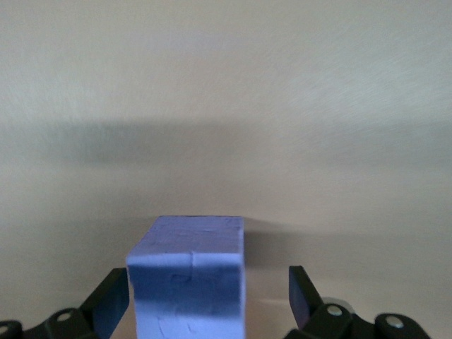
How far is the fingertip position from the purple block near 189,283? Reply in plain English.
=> The purple block near 189,283 lies roughly 3.0 centimeters from the fingertips.
